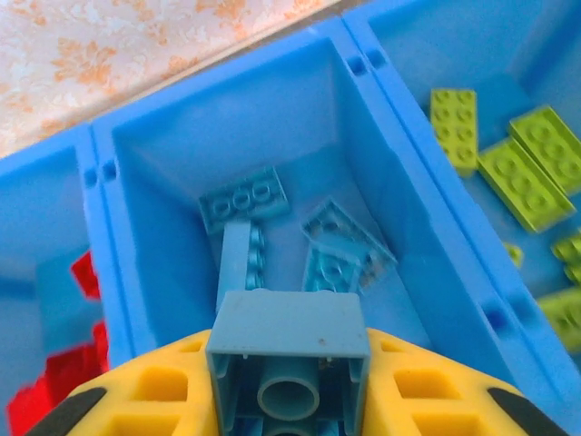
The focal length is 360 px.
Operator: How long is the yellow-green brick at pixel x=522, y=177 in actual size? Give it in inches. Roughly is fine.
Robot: That's around 3 inches.
